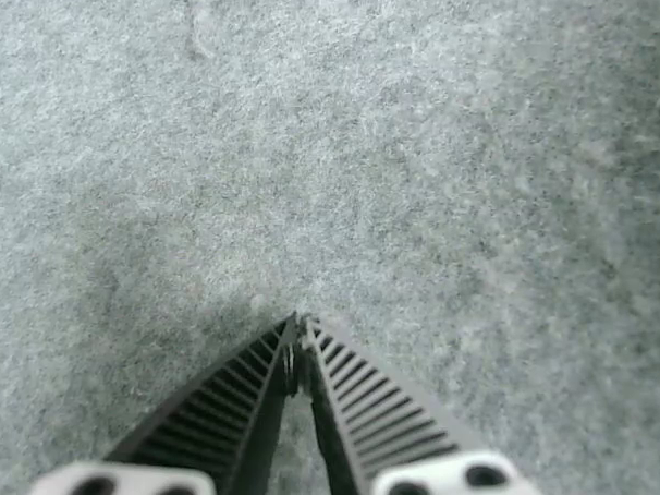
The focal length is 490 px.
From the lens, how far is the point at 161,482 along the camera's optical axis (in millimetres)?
70

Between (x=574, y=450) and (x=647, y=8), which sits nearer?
(x=574, y=450)

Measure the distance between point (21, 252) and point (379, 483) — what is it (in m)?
0.185

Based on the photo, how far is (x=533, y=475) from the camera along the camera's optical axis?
0.431 ft

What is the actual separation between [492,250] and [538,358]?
35 mm

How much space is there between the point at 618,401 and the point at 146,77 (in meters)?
0.217

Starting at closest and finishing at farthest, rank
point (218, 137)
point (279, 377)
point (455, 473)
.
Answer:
1. point (455, 473)
2. point (279, 377)
3. point (218, 137)

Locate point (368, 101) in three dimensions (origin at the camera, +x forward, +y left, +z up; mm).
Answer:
(190, -15, 56)

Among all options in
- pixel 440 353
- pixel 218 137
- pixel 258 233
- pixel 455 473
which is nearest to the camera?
pixel 455 473

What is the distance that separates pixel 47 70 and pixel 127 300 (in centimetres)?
13.6

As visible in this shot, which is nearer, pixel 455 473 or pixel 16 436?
pixel 455 473

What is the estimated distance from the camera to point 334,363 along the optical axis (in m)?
0.108

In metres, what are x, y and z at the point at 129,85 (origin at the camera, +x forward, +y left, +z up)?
(0.221, 0.090, 0.072)

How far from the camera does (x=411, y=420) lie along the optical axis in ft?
0.289

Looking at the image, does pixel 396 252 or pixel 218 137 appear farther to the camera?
pixel 218 137

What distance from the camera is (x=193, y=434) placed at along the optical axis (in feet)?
0.283

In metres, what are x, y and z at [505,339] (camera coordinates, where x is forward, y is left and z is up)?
(0.146, -0.052, -0.027)

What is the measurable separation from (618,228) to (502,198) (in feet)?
0.113

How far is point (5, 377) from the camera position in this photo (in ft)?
0.579

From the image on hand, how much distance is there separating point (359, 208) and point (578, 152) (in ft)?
0.243

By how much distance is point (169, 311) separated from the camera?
6.81 inches

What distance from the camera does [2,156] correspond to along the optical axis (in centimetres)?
22.1

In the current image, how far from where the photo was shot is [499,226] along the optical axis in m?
0.159
